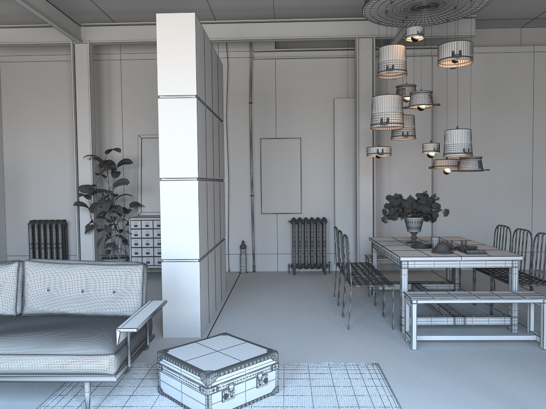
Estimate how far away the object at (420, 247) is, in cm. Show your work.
Edge pixels: (411, 246), (430, 245)
True size ≈ 23.0 cm
Apparent size = sqrt((430 - 411)^2 + (246 - 245)^2) = 19 px
Focal length ≈ 470 px
Distance from the camera = focal length * true size / apparent size = 470 * 23.0 / 19 = 568.9 cm
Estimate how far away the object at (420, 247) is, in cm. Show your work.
Edge pixels: (412, 247), (430, 246)
True size ≈ 21.7 cm
Apparent size = sqrt((430 - 412)^2 + (247 - 246)^2) = 18 px
Distance from the camera = focal length * true size / apparent size = 470 * 21.7 / 18 = 566.6 cm
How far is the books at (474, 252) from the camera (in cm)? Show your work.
Edge pixels: (459, 251), (486, 252)
True size ≈ 29.3 cm
Apparent size = sqrt((486 - 459)^2 + (252 - 251)^2) = 27 px
Distance from the camera = focal length * true size / apparent size = 470 * 29.3 / 27 = 510.0 cm
